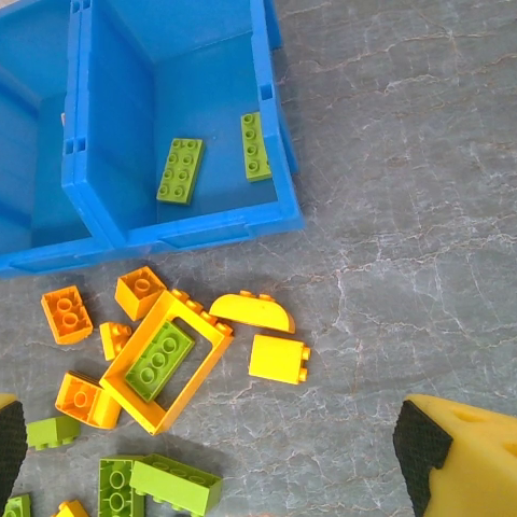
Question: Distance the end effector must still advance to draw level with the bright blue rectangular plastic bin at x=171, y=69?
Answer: 415 mm

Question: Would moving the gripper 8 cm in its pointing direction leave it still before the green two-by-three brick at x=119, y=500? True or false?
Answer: true

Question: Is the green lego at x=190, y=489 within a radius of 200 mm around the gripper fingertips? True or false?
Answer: false

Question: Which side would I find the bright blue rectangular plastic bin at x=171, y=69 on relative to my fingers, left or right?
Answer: left

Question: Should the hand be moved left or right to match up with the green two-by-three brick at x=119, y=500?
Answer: left

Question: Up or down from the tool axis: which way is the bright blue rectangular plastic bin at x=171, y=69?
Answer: up

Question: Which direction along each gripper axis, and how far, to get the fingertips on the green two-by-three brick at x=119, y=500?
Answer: 73 mm to the left / 255 mm down / 149 mm forward

